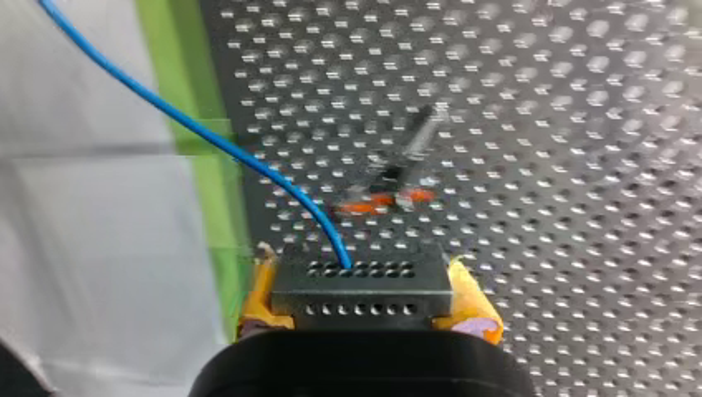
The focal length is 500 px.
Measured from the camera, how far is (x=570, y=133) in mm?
312

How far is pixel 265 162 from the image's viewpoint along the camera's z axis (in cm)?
37.6

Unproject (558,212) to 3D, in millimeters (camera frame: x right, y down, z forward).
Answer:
(136, 0, 330)

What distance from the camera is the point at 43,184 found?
0.45 metres

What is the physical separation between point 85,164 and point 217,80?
157mm

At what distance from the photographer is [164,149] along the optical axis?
397 mm

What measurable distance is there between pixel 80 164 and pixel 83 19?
0.399 ft

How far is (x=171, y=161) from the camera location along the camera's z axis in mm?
400

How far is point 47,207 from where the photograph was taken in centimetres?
46.2

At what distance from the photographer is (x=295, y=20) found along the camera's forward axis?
12.99 inches

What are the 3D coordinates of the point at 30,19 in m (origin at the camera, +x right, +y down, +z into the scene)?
(-0.252, -0.151, 0.389)

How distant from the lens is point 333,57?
33.2 cm

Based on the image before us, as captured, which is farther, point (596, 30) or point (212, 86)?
point (212, 86)

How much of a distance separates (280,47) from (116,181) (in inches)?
7.61

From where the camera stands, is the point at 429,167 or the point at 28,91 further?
the point at 28,91

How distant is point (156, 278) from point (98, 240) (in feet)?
0.21

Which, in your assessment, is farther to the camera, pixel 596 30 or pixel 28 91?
pixel 28 91

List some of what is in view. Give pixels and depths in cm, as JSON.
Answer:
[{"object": "connector", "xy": [361, 290], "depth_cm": 10.8}]
